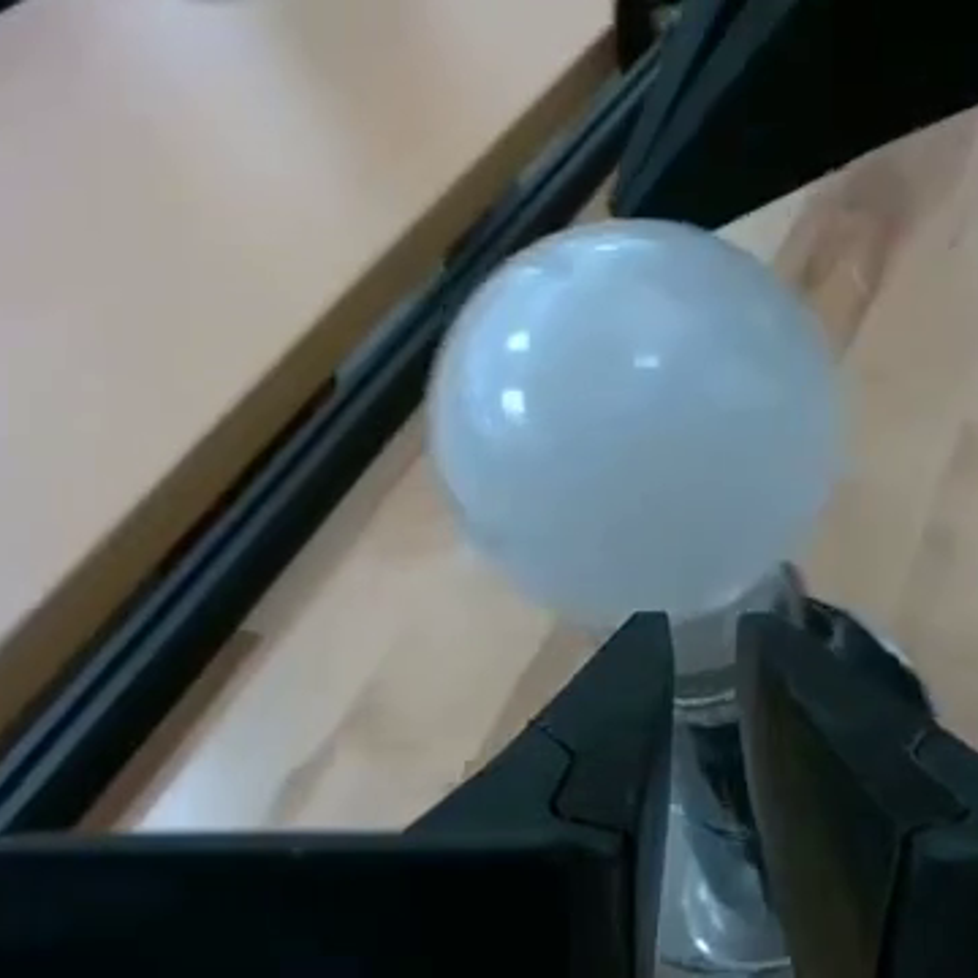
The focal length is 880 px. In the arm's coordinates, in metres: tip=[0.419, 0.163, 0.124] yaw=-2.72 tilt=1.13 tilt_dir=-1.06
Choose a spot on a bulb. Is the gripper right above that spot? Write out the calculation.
Bulb: pixel (637, 411)
Where the gripper would land: (776, 959)
Offset right in the picture ≈ -0.004 m
Offset up in the picture ≈ 0.017 m
Picture right, in the arm's axes = (cos(yaw), sin(yaw)) = (cos(-2.72), sin(-2.72)) = (-0.912, -0.409)
Picture up, in the arm's axes = (-sin(yaw), cos(yaw)) = (0.409, -0.912)
Move = offset right × picture right + offset up × picture up = -0.004 × (-0.912, -0.409) + 0.017 × (0.409, -0.912) = (0.011, -0.014) m
New position = tip + move = (0.419, 0.163) + (0.011, -0.014) = (0.430, 0.149) m
Length of the move = √(0.011² + (-0.014)²) = 0.018 m
Lined up (within 0.02 m)? 0.018 < 0.02, so yes
